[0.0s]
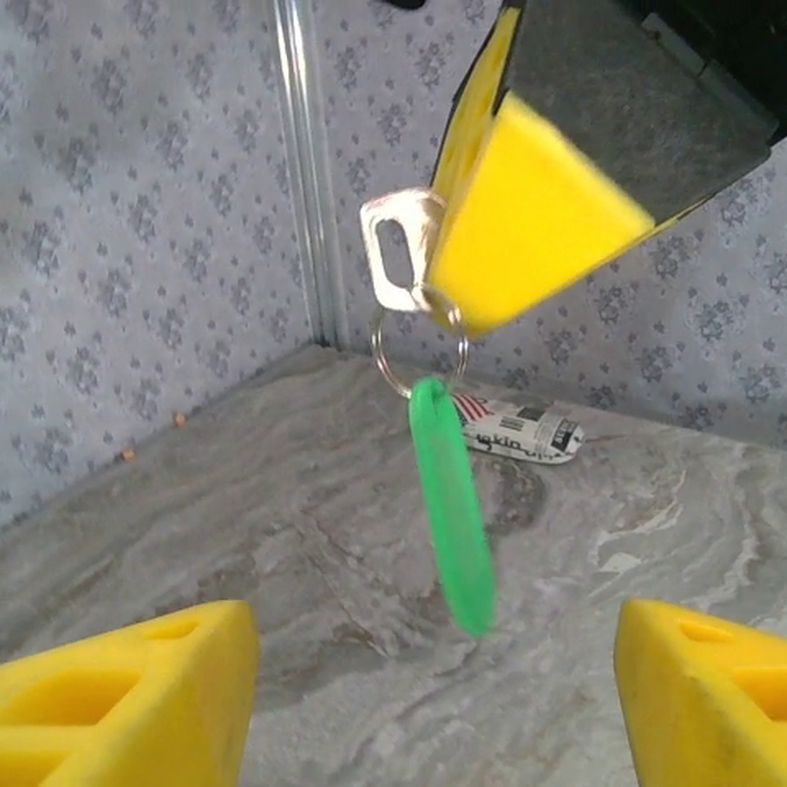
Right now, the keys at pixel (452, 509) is 1.0 inches from the gripper tips.
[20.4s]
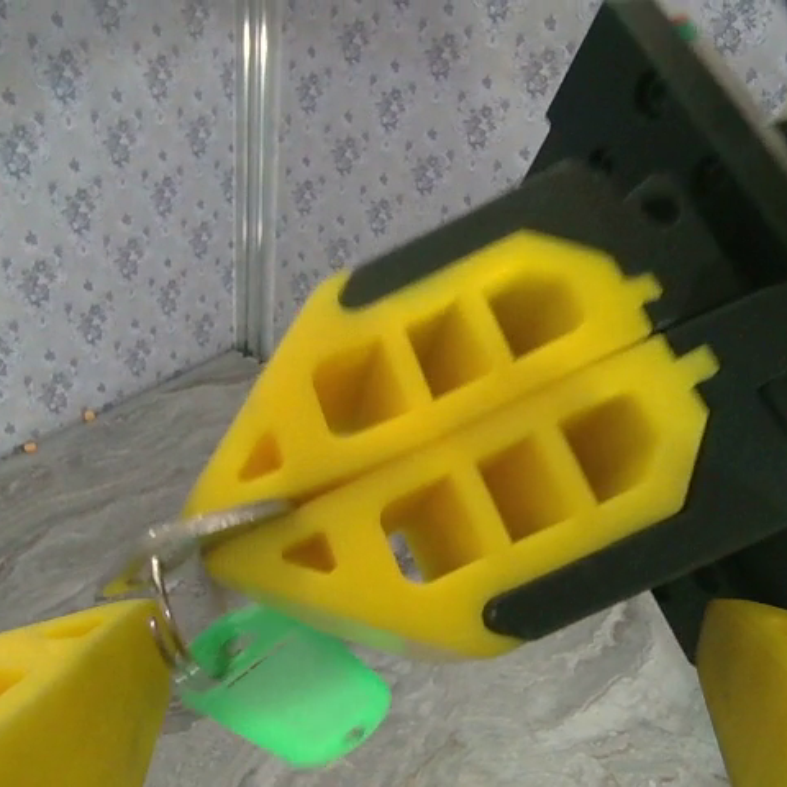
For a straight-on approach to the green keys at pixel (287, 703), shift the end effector 0.8 inches left and 0.1 inches down.
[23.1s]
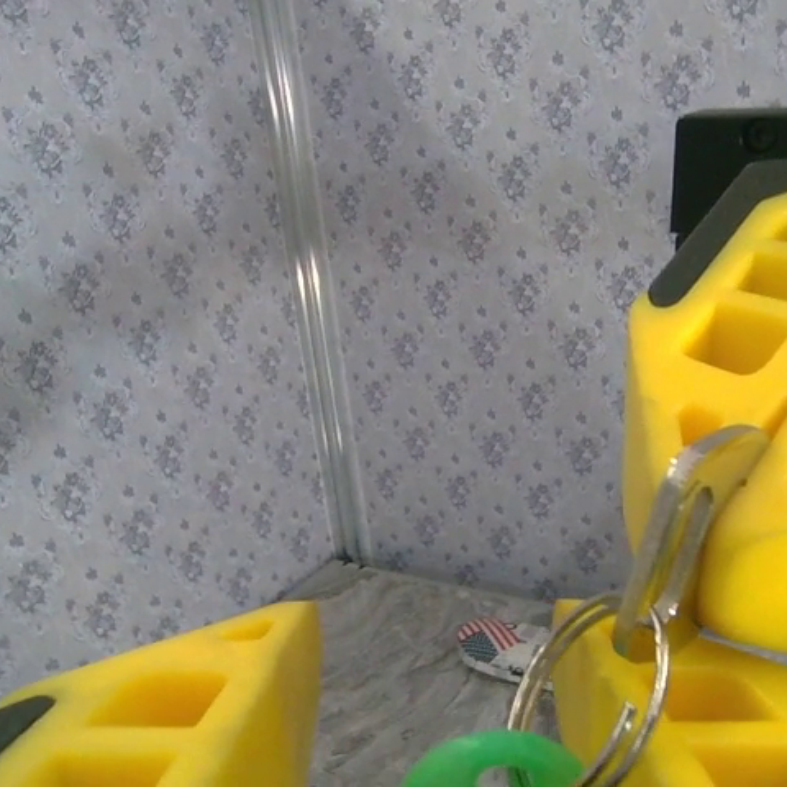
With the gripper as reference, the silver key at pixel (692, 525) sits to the right.
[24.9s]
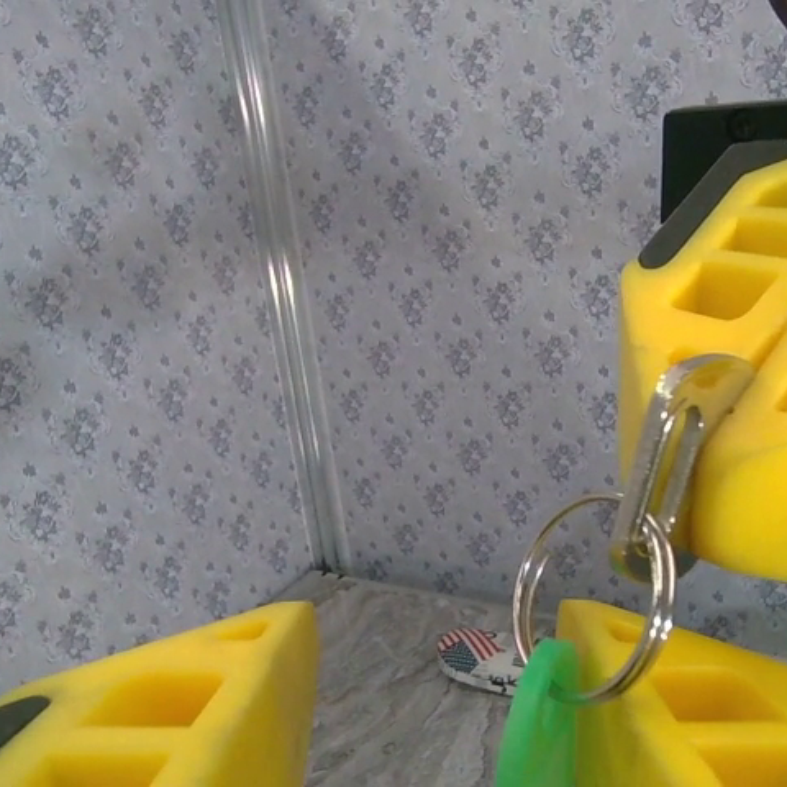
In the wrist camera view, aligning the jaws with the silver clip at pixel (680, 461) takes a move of 1.0 inches right and 1.5 inches up.
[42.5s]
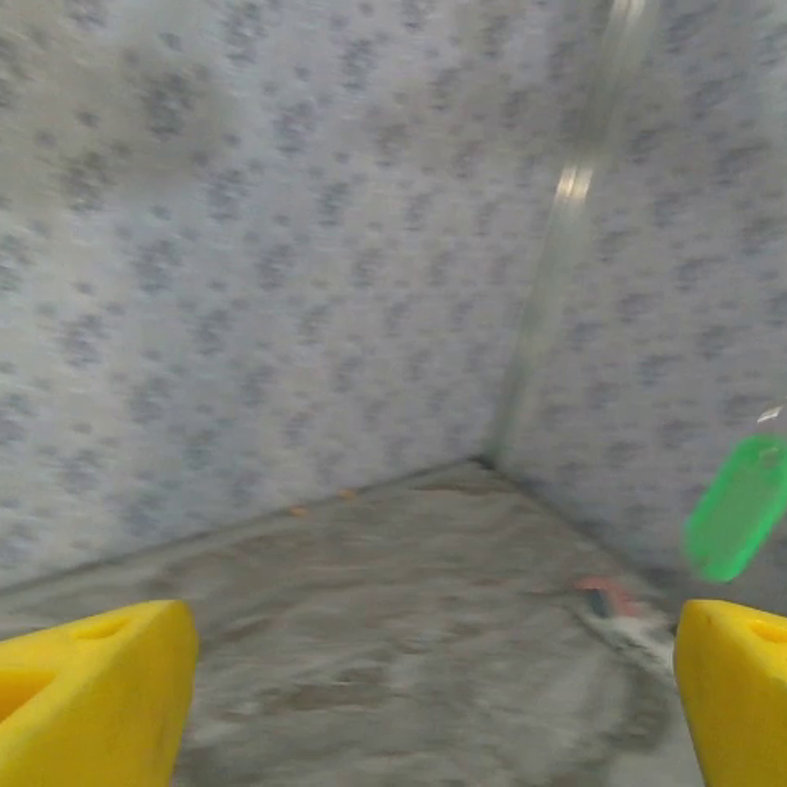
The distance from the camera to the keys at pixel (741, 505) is 7.2 inches.
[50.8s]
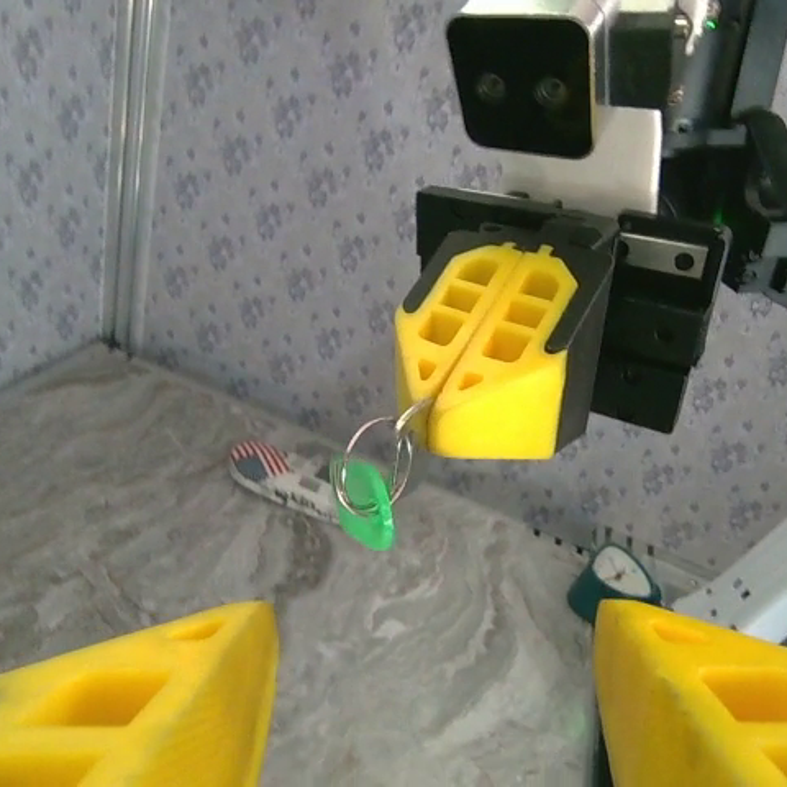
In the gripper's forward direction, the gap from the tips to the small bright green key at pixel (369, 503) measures 2.3 inches.
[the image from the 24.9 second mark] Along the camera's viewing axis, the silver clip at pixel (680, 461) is 2.6 inches out.
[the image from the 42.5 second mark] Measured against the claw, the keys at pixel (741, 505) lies right.
